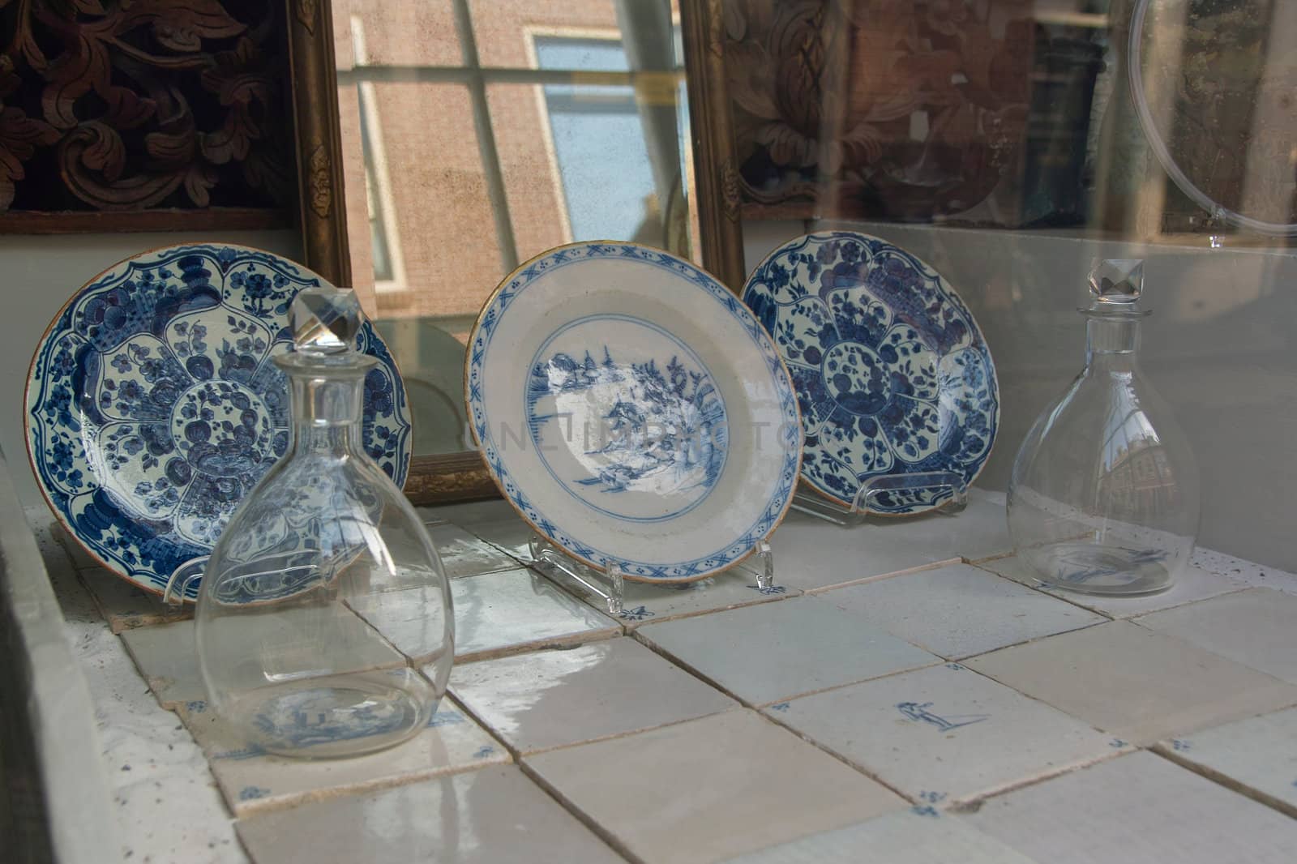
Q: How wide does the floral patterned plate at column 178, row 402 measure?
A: 20.0 cm
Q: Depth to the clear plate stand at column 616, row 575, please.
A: 105.6 cm
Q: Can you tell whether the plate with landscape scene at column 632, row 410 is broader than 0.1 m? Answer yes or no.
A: yes
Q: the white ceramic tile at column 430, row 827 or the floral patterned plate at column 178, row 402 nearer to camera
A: the white ceramic tile
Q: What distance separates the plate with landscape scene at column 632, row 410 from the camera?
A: 113.2 cm
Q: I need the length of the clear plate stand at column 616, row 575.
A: 13.7 cm
